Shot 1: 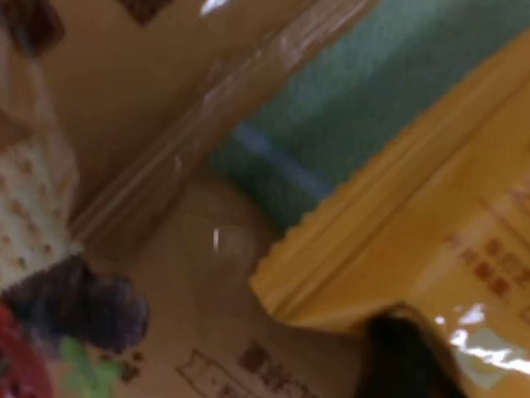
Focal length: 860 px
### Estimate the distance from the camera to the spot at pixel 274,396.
~124mm

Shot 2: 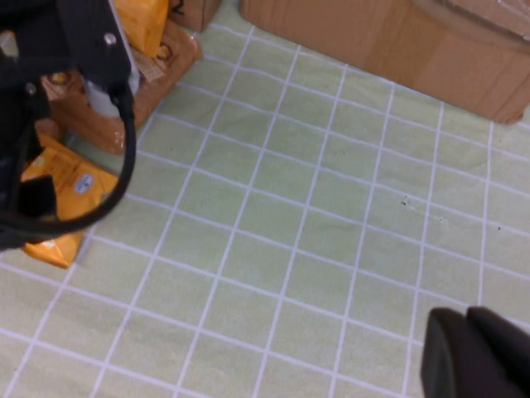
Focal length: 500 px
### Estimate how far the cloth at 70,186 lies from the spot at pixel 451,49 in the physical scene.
~335mm

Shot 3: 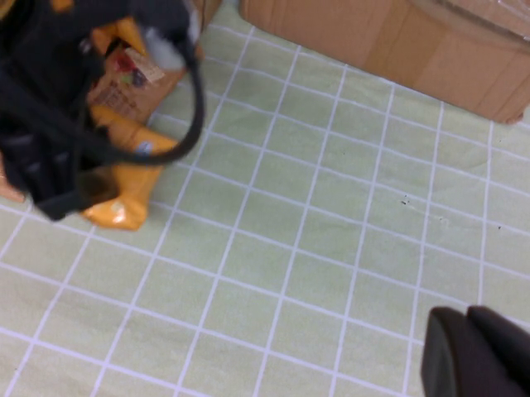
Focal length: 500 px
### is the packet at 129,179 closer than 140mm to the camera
no

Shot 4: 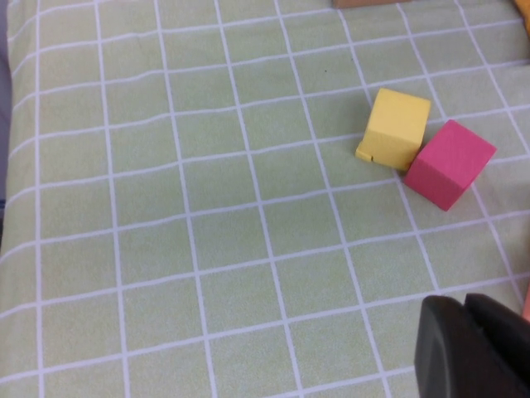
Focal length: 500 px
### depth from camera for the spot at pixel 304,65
~395mm

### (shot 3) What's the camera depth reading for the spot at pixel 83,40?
~251mm

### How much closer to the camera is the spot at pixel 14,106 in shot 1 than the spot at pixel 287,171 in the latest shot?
239mm

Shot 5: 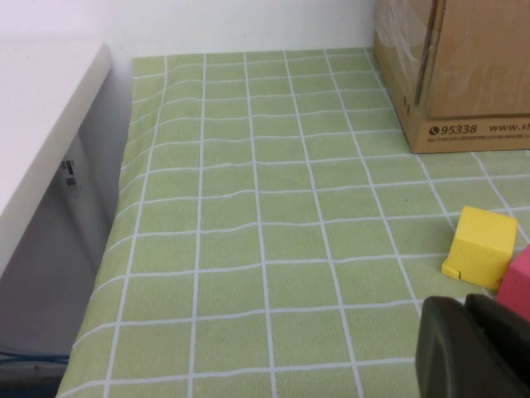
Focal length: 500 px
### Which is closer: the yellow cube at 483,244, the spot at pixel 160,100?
the yellow cube at 483,244

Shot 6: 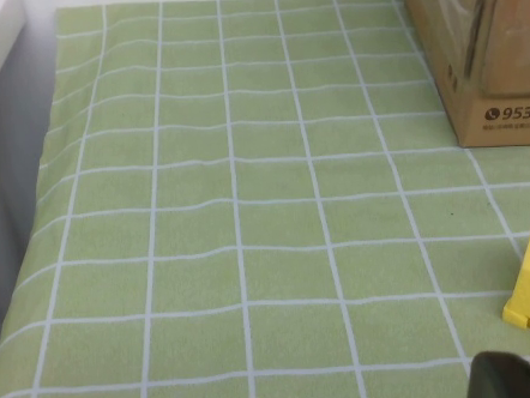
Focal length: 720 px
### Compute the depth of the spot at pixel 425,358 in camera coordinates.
~337mm

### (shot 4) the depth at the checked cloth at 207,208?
~341mm

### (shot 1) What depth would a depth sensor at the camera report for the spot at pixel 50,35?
~110mm

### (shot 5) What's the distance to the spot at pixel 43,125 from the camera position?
~494mm

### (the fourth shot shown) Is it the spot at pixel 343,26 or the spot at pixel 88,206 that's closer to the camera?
the spot at pixel 88,206

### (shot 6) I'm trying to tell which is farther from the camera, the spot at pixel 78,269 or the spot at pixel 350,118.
the spot at pixel 350,118

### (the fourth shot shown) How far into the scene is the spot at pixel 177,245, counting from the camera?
~330mm

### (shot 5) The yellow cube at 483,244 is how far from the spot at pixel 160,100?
~382mm

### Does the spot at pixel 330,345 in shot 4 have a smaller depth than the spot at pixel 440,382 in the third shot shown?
no

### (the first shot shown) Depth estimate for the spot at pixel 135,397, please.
~125mm

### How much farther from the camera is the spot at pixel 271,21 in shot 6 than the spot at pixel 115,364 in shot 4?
316mm

